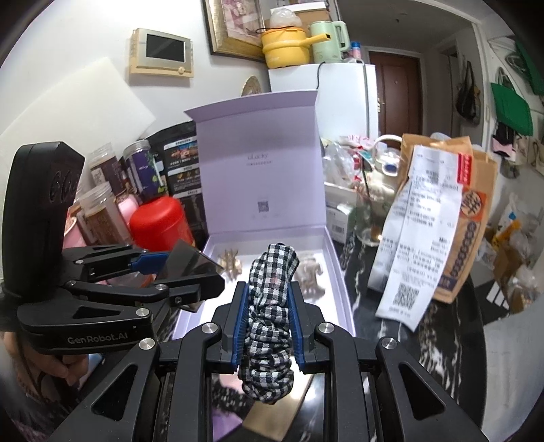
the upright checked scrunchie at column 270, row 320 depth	4.1 in
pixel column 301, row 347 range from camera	2.8 in
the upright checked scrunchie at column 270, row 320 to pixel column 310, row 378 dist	5.7 in
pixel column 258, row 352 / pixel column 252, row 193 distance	12.1 in
